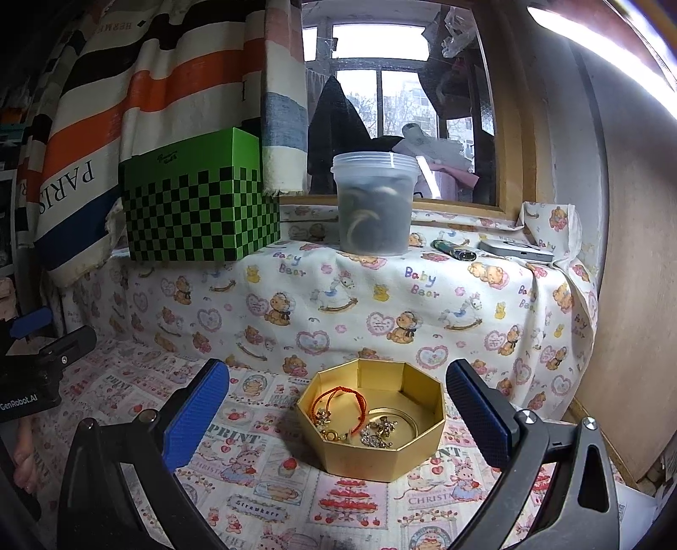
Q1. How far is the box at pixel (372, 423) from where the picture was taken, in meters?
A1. 0.211 m

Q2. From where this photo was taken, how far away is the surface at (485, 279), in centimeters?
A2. 22.7 cm

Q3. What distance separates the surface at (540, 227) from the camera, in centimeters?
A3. 27.5 cm

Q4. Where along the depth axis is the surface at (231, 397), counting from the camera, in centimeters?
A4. 24.3 cm

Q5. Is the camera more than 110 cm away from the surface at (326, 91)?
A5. no

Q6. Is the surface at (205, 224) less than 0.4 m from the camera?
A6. yes

